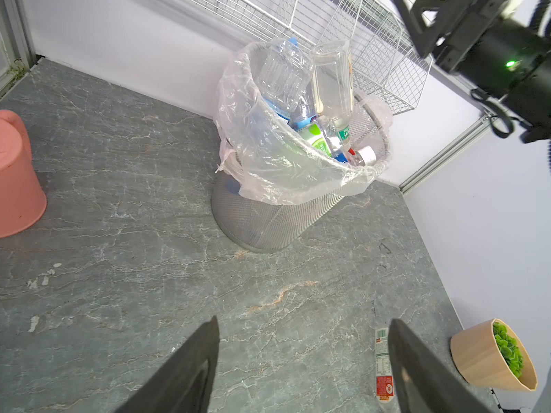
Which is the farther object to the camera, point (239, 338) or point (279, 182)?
point (239, 338)

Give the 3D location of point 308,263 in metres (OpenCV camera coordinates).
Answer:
(0.078, 0.123, 0.530)

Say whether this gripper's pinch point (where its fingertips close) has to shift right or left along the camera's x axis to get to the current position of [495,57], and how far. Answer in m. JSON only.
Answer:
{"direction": "right", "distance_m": 0.206}

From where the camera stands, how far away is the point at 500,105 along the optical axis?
0.238 meters

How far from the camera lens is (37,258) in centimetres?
34.8

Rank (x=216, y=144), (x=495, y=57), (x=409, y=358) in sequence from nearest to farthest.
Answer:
(x=409, y=358) < (x=495, y=57) < (x=216, y=144)

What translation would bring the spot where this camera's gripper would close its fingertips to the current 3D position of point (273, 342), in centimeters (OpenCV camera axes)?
(-0.9, 17.2, 31.7)

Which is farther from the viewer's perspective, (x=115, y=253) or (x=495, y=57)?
(x=115, y=253)

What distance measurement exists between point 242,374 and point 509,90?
479 millimetres

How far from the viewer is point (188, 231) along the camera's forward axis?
0.455m

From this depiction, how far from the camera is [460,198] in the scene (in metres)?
0.779

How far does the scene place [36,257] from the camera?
34.9 cm

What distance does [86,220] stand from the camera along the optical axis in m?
0.396

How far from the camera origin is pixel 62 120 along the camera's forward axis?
47.0 centimetres

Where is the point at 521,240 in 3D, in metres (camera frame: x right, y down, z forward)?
(0.717, 0.092, 0.612)

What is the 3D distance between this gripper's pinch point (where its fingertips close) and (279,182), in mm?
221

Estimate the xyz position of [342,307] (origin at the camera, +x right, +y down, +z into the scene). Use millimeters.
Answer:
(151, 210, 508)

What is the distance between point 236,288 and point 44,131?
42.1cm

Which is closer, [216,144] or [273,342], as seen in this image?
[273,342]

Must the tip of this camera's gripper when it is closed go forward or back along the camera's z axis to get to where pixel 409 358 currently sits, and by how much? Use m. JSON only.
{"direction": "back", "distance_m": 0.022}

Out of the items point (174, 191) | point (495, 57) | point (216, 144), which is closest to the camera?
point (495, 57)

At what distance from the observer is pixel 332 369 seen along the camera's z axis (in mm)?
427

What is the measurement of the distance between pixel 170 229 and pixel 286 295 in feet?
0.812

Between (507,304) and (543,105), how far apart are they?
2.297 feet

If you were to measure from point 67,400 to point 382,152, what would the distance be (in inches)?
19.94

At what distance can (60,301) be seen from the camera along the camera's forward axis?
0.334 metres

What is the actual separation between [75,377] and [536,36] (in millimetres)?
597
